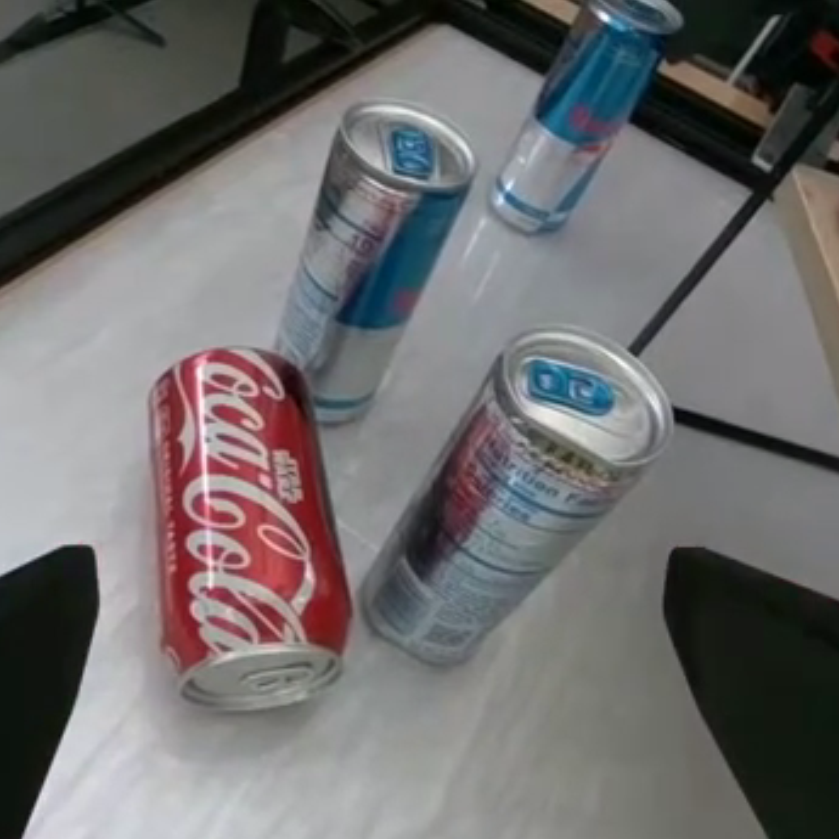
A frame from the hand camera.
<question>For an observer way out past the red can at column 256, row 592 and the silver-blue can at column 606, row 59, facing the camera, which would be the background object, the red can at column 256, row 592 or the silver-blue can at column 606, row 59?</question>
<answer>the red can</answer>
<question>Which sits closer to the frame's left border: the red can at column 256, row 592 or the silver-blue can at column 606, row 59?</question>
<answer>the red can</answer>
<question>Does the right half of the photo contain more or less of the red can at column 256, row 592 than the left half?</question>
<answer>less</answer>
